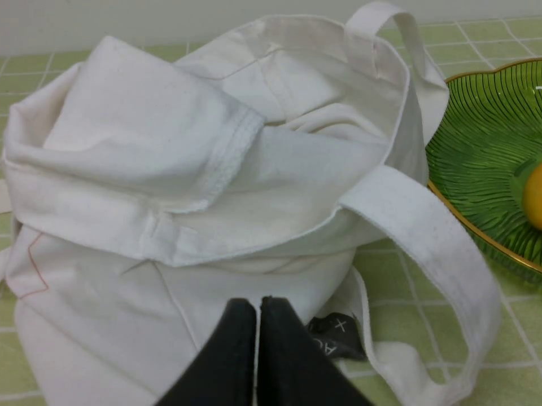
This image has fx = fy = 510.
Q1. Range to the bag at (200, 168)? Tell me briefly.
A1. I'd say 8.0 inches.

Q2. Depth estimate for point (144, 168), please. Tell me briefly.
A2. I'd estimate 8.0 inches.

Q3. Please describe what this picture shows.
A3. A crumpled white cloth bag with handles lies on a light green surface with a pale grid pattern, beside a green dish with a gold-coloured rim holding a yellow-orange object, while dark gripper fingers and a small black item are visible near the bottom.

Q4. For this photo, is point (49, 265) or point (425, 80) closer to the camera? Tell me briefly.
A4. Looks like point (49, 265).

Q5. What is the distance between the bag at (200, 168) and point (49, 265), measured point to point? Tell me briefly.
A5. It's about 3.4 inches.

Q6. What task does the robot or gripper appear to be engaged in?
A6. The gripper appears to be reaching toward the items on the table, possibly to handle the white cloth bag.

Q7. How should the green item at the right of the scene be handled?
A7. It should be moved slowly and kept level so that the object resting in it does not roll out.

